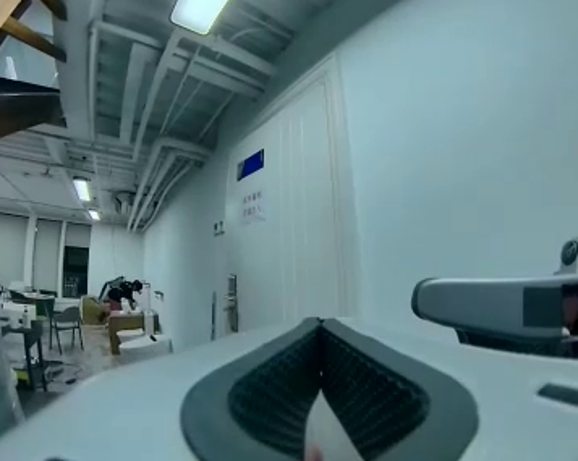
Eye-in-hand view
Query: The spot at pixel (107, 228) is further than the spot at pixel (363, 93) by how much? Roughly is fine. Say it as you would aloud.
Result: Three hundred sixty-five centimetres.
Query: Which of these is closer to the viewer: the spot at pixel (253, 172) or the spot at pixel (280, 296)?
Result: The spot at pixel (280, 296).
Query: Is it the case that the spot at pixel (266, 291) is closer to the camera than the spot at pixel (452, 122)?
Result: No.
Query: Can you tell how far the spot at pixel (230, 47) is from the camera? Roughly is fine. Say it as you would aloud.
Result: One hundred fifteen centimetres.
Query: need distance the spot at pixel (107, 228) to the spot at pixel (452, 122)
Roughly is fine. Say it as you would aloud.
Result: Five hundred seventy-three centimetres.
